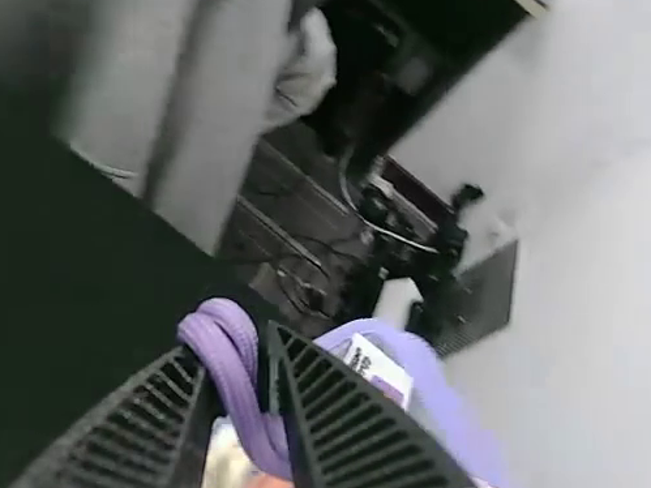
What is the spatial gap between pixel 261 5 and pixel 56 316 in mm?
264

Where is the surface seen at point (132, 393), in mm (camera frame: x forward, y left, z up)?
(103, 34, -26)

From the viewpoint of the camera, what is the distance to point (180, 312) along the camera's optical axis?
1.240 ft

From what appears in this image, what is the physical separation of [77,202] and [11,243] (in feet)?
0.165

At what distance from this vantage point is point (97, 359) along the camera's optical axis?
335 millimetres

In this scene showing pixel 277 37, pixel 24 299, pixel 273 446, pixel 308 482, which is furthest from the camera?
pixel 277 37

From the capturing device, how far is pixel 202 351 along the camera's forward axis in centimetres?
11.5

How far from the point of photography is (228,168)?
52.8 centimetres

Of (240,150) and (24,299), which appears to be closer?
(24,299)

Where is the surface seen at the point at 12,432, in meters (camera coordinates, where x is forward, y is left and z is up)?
(0.293, 0.158, -0.095)

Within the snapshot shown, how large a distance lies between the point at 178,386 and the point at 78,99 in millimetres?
419

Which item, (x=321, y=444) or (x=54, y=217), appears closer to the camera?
(x=321, y=444)

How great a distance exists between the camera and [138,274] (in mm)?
374

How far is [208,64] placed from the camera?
0.451 meters

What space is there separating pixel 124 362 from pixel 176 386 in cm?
25.6

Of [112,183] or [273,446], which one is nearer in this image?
[273,446]

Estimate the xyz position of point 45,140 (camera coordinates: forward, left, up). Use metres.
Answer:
(0.380, 0.185, 0.068)

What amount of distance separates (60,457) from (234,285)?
1.067 ft

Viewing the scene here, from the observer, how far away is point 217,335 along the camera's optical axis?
0.118 metres

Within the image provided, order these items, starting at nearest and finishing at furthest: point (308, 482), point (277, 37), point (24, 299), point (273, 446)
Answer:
point (308, 482)
point (273, 446)
point (24, 299)
point (277, 37)

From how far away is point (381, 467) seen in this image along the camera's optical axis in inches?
3.52

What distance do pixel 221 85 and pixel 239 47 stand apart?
34mm

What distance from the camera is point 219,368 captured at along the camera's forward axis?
0.115 m
